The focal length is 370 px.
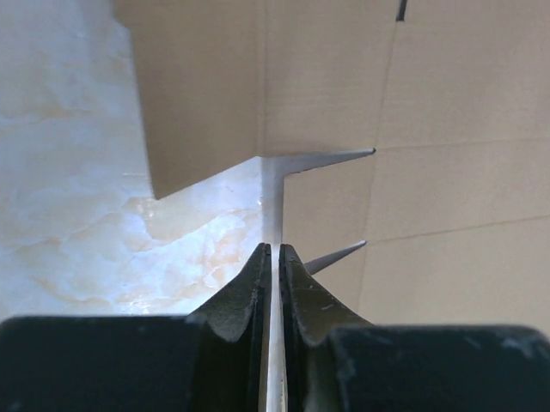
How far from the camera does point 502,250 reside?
0.853ft

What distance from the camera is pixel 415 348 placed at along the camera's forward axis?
3.1 cm

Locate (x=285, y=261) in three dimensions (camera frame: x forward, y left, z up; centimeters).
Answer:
(11.9, -0.3, -1.8)

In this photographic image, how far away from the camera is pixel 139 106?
0.153 m

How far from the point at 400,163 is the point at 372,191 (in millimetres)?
21

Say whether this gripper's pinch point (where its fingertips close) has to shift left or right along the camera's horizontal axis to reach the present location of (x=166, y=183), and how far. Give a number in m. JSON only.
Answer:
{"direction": "left", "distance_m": 0.050}

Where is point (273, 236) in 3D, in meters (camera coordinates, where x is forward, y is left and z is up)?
(0.203, 0.001, -0.017)

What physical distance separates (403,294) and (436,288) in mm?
27

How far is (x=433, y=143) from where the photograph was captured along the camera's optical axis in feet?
0.667

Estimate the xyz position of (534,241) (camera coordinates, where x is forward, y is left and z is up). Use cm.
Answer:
(26.5, -18.7, -2.6)

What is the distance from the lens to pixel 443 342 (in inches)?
1.25

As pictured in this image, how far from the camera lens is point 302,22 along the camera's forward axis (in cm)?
15.6

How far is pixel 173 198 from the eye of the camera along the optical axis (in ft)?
0.577

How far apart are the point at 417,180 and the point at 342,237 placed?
0.054 m

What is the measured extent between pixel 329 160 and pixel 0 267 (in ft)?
0.532

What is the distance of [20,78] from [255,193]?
0.107 m

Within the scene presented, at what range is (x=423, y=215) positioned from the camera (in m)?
0.225

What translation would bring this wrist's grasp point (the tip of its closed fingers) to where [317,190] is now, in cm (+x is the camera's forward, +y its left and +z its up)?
(4.6, -2.2, 2.8)

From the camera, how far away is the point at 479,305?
0.283 meters

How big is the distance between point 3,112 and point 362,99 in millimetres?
152

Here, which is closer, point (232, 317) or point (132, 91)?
point (232, 317)

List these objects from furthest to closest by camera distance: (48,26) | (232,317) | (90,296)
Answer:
(90,296) → (48,26) → (232,317)

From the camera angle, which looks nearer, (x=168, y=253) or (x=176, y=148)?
(x=176, y=148)

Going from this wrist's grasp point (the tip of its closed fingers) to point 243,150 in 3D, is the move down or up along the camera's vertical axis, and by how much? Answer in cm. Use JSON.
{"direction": "up", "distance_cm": 4.5}

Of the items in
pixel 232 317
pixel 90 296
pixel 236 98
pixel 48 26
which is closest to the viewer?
pixel 232 317

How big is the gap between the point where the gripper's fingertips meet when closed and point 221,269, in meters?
0.062
